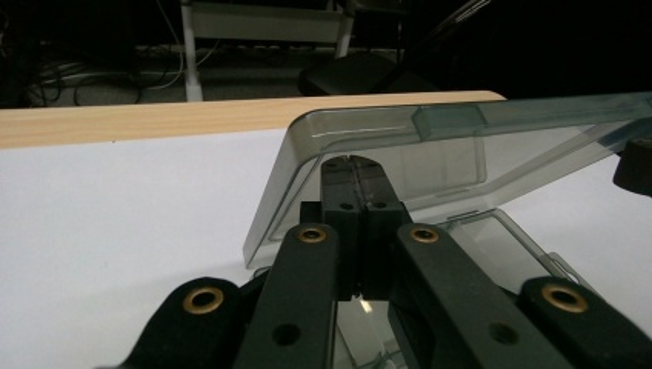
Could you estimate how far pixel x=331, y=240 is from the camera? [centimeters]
6.9
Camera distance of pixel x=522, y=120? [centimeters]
11.5
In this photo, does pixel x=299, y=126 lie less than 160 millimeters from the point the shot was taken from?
yes
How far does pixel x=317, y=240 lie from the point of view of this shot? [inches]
2.7
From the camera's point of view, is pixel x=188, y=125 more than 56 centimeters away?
no
